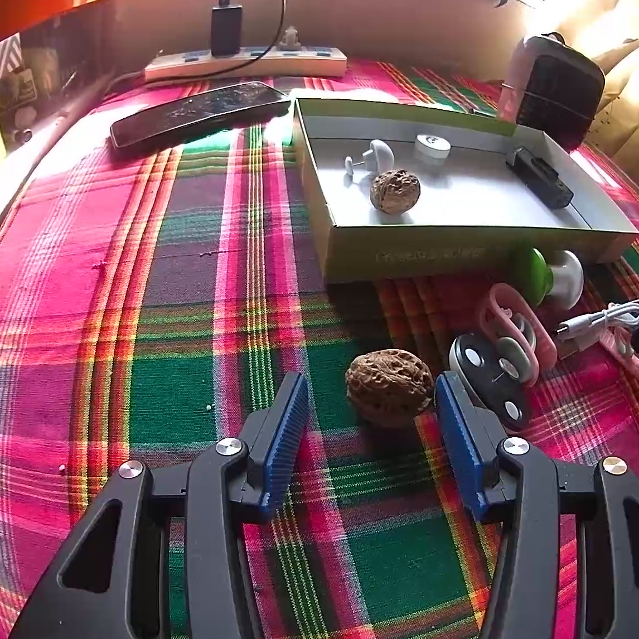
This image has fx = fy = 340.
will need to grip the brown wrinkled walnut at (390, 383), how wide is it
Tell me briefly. Just about 29 millimeters.
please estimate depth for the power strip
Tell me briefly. 341 millimeters or so.
